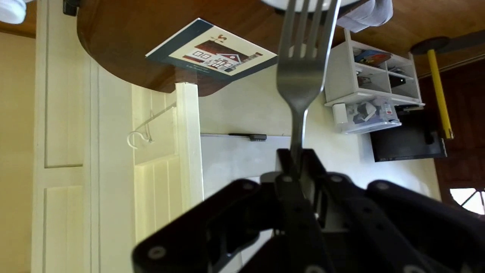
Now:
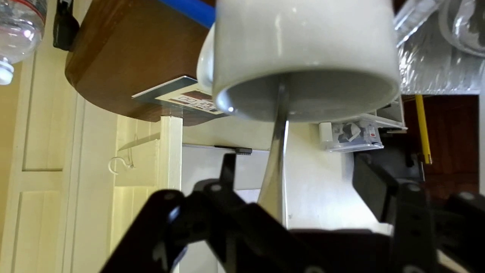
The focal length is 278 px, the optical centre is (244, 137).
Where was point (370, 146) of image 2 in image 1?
[387, 124]
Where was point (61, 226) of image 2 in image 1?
[86, 220]
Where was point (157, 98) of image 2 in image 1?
[171, 55]
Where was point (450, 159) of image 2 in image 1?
[472, 133]
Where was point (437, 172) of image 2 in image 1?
[458, 147]
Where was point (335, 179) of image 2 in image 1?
[353, 162]
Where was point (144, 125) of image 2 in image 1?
[159, 100]
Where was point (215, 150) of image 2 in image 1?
[229, 138]
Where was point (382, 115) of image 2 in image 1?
[398, 92]
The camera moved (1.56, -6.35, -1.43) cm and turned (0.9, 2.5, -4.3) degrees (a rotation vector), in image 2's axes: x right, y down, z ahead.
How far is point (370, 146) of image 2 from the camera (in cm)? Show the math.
Match in image 1: (387, 124)
Lens distortion: small
Without the rotation = (387, 124) rotated by (-0.9, -2.5, 4.3) degrees = (372, 139)
Shift in y = 139 − 146 = -7 px, too small to triangulate
Depth ≈ 244.6 cm
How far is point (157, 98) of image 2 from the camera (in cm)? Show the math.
Match in image 1: (171, 55)
Lens distortion: small
Without the rotation = (171, 55) rotated by (-0.9, -2.5, 4.3) degrees = (165, 53)
Shift in y = 53 − 98 = -45 px
Pixels from centre = 53 − 137 = -84 px
Depth = (focal length × move down − pixels from centre × move ahead) ÷ shift = (278 × (-6.35) − (-84) × (-1.43)) ÷ (-45) = (-1765.3 − 120.12) ÷ (-45) = -1885.42 ÷ (-45) = 41.9 cm
